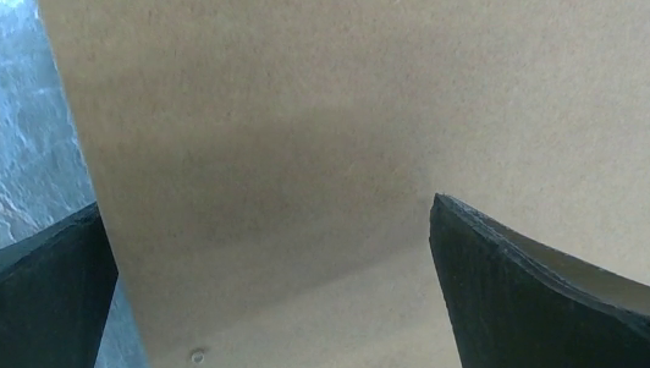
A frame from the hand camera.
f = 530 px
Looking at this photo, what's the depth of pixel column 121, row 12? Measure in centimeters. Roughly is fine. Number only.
12
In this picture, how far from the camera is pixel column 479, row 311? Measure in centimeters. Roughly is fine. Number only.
12
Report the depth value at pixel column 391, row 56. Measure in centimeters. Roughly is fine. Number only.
16
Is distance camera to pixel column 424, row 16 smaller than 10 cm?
No
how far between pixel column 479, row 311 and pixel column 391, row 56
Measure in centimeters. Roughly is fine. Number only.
8
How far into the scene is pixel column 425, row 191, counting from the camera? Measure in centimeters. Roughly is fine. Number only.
18
